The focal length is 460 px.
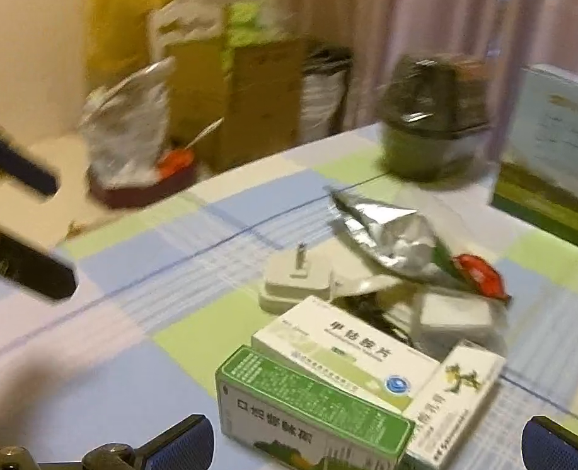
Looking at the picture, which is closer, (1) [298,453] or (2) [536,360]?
(1) [298,453]

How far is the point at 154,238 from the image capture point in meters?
0.489

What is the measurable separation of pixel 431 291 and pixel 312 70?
1.314m

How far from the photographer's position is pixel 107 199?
111.7 cm

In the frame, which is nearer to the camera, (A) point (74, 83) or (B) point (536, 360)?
(B) point (536, 360)

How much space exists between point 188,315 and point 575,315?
368 mm

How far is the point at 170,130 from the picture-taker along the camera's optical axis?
1.348 metres

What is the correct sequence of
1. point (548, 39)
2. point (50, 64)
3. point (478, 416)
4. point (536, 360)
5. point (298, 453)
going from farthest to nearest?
point (50, 64)
point (548, 39)
point (536, 360)
point (478, 416)
point (298, 453)

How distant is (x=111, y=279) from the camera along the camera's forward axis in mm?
426

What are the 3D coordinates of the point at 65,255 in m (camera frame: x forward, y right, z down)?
(0.458, -0.236, 0.013)

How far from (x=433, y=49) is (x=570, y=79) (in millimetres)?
1156

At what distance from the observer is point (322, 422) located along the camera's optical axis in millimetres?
231

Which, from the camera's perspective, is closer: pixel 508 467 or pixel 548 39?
pixel 508 467

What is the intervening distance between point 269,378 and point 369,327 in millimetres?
117

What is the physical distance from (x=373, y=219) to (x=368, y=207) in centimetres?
1.6

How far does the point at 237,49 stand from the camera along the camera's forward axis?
1196mm

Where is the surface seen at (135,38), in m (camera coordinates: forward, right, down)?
(1.442, -0.530, -0.669)

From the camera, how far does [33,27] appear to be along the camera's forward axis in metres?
1.357

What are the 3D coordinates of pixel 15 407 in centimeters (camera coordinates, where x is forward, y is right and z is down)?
(28.9, -20.7, 11.4)

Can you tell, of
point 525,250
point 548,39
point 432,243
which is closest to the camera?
point 432,243

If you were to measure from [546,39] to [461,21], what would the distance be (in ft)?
0.964

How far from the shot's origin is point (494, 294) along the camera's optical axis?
1.299 ft

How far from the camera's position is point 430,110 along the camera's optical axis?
57.0 centimetres
